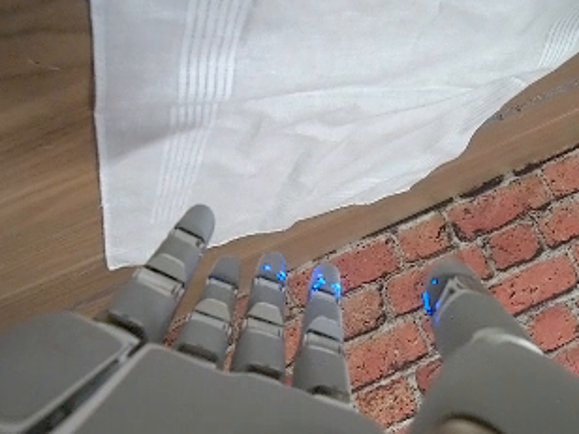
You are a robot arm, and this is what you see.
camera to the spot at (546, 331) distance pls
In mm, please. 652 millimetres.
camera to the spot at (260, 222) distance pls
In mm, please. 436 millimetres.
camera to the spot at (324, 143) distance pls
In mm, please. 344 millimetres.
